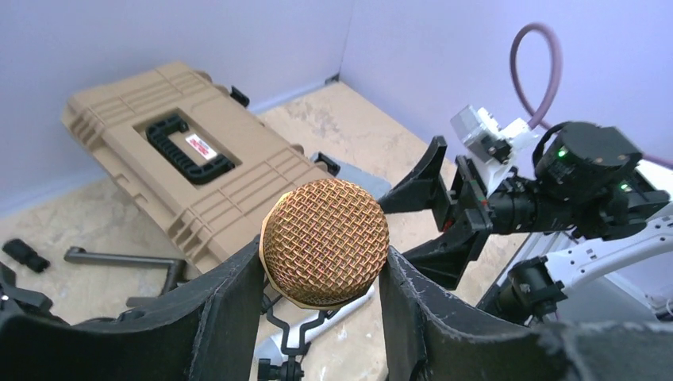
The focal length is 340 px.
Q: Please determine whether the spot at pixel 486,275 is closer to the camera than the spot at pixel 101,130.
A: No.
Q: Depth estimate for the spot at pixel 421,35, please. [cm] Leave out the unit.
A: 85.3
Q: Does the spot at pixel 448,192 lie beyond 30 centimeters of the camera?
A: Yes.
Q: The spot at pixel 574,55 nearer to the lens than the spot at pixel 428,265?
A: No.
